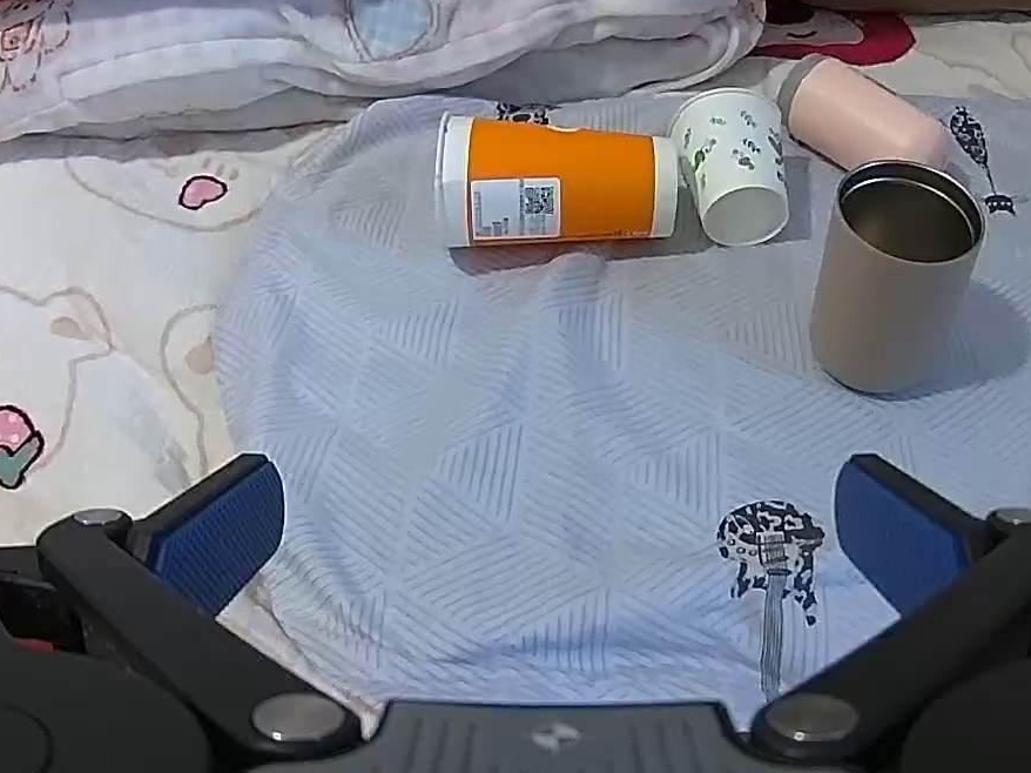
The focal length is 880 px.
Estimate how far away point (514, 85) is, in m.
0.650
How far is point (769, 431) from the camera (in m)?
0.429
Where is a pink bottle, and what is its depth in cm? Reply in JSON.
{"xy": [842, 114], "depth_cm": 54.6}
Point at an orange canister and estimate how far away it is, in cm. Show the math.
Pixel: (516, 182)
Edges: (438, 180), (678, 180)
Size in pixels = 678 - 438 = 240 px
True size: about 13.5 cm
Depth = focal length * true size / size in pixels = 880 * 13.5 / 240 = 49.5 cm
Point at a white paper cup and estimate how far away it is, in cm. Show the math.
Pixel: (725, 135)
Edges: (722, 89), (736, 246)
Size in pixels = sqrt((736 - 722)^2 + (246 - 89)^2) = 158 px
True size: about 9.8 cm
Depth = focal length * true size / size in pixels = 880 * 9.8 / 158 = 54.6 cm
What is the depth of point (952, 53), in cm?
71.2
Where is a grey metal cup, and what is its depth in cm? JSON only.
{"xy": [907, 226], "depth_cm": 41.8}
